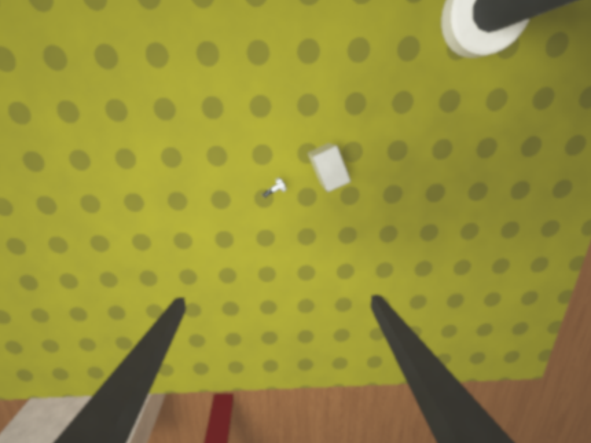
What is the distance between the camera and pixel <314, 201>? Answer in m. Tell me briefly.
The range from the camera to pixel <314, 201> is 0.377m.

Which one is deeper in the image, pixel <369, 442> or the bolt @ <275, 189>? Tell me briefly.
Out of the bolt @ <275, 189> and pixel <369, 442>, the one further from the camera is pixel <369, 442>.

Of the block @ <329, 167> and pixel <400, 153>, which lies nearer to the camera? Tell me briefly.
Weighing the block @ <329, 167> against pixel <400, 153> for camera distance, the nearer is the block @ <329, 167>.

